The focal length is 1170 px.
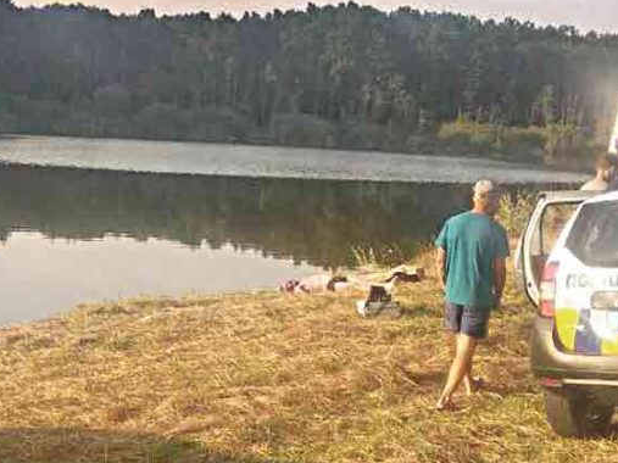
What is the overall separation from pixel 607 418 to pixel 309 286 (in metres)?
9.28

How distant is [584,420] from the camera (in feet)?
24.9

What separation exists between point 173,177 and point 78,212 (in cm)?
1652

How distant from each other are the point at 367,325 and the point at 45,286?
437 inches

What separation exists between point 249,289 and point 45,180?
88.4 ft

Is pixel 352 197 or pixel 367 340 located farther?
pixel 352 197

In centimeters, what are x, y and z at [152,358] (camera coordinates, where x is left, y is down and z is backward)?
(153, 125, -1158)

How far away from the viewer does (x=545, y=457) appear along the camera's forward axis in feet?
24.0

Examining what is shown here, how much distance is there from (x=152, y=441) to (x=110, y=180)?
40918mm

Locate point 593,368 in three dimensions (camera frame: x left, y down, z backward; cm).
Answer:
(-170, 82, -696)

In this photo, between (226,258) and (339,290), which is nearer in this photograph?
(339,290)

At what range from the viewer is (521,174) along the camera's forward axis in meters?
62.7

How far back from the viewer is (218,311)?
1516 centimetres

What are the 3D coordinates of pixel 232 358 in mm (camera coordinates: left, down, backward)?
(728, 1213, -11177)

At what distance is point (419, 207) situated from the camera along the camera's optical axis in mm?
41062

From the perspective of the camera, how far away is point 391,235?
31209mm

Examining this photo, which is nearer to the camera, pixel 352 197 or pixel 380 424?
pixel 380 424

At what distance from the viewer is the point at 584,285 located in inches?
278

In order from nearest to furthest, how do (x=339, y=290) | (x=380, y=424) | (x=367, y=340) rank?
(x=380, y=424) < (x=367, y=340) < (x=339, y=290)

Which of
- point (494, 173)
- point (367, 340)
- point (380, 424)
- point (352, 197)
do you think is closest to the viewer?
point (380, 424)

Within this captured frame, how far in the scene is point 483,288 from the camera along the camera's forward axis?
8.57m

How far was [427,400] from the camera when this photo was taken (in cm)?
902

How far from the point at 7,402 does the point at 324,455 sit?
3404mm
